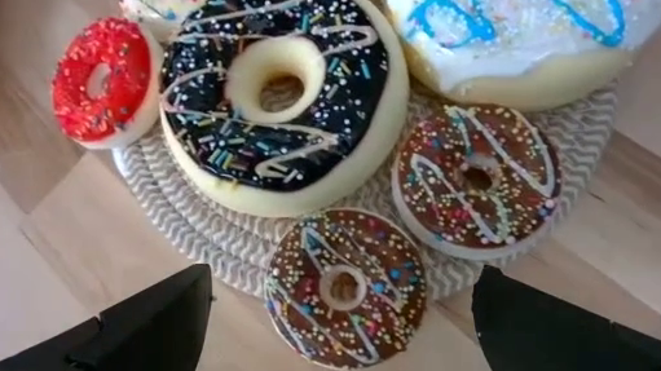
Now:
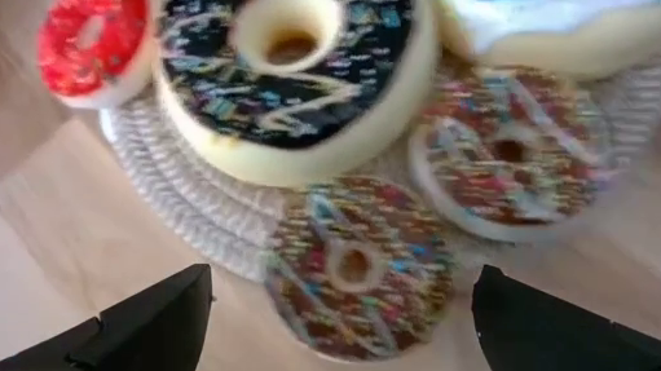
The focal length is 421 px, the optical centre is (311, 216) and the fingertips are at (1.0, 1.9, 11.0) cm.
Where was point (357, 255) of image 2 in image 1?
[343, 279]
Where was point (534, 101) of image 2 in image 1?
[491, 137]
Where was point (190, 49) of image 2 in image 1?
[190, 104]
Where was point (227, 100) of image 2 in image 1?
[224, 150]
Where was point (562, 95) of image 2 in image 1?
[514, 131]
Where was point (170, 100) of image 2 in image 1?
[175, 147]
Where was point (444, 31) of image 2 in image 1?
[414, 70]
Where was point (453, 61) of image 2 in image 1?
[425, 90]
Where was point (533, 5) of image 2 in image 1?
[489, 53]
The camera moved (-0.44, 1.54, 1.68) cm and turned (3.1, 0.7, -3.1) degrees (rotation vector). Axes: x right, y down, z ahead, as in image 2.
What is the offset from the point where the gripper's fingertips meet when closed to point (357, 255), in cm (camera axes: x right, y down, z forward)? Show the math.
Match in image 1: (343, 279)
Lens distortion: small
With the camera's turn undone = (343, 279) rotated by (-3.1, -0.7, 3.1) degrees = (334, 304)
Disparity in y = 304 - 255 = 49 px
Pixels from centre = 304 - 216 = 88 px
Depth = (focal length * move down - pixels from centre * move ahead) / disparity = (421 * 1.54 - 88 * 1.68) / 49 = (648.34 - 147.84) / 49 = 500.5 / 49 = 10.2 cm
Right of the camera = (x - centre x) * depth / focal length = (357 - 311) * 10.2 / 421 = 1.1 cm
Down from the camera = (y - centre y) * depth / focal length = (255 - 216) * 10.2 / 421 = 0.9 cm
Offset = (right, down, depth) - fingertips = (1.1, 0.9, 10.2) - (1.0, 1.9, 11.0) = (0.1, -1.0, -0.8) cm
Would closing now pinch that exact spot? maybe
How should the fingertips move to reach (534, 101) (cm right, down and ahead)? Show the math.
Match in image 1: (491, 137)
Lens distortion: small
With the camera's turn undone = (491, 137) rotated by (-3.1, -0.7, 3.1) degrees = (487, 170)
Disparity in y = 170 - 101 = 69 px
Pixels from centre = 170 - 216 = -46 px
Depth = (focal length * move down - pixels from centre * move ahead) / disparity = (421 * 1.54 - (-46) * 1.68) / 69 = (648.34 - (-77.28)) / 69 = 725.62 / 69 = 10.5 cm
Right of the camera = (x - centre x) * depth / focal length = (534 - 311) * 10.5 / 421 = 5.6 cm
Down from the camera = (y - centre y) * depth / focal length = (101 - 216) * 10.5 / 421 = -2.9 cm
Offset = (right, down, depth) - fingertips = (5.6, -2.9, 10.5) - (1.0, 1.9, 11.0) = (4.6, -4.8, -0.5) cm
Would closing now pinch that exact spot? no
